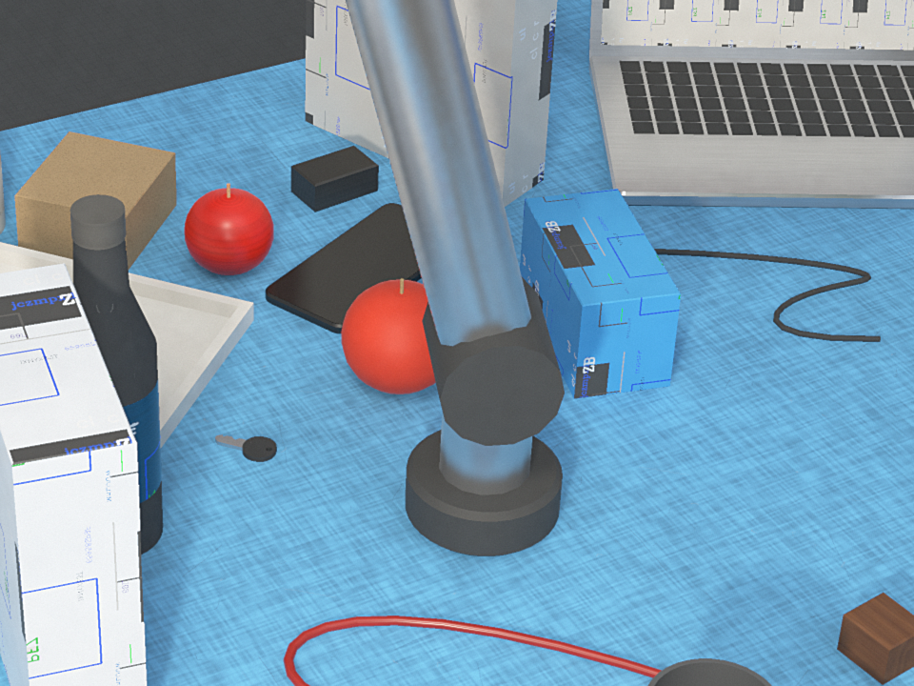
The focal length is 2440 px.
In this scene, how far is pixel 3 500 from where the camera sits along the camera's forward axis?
4.091 ft

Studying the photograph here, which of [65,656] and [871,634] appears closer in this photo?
[65,656]

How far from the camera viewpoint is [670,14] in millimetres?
1952

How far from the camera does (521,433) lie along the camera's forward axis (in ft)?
4.688

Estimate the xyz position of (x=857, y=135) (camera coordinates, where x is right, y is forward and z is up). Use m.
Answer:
(0.308, 1.874, 0.159)

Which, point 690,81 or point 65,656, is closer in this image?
point 65,656

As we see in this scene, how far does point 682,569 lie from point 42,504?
0.438 m

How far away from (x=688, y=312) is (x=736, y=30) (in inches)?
14.01

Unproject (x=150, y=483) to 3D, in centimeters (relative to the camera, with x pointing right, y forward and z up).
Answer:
(-18.1, 144.0, -8.3)

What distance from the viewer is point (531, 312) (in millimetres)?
1430

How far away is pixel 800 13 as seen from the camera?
6.425ft

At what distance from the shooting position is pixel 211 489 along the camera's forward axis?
151.6cm

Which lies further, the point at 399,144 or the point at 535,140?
the point at 535,140

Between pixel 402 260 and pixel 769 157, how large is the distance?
31.4 cm

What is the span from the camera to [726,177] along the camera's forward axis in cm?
181.8

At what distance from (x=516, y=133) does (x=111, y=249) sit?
488mm

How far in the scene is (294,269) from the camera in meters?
1.702

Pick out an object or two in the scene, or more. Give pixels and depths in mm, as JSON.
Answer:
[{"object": "block", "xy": [879, 637], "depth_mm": 1389}]
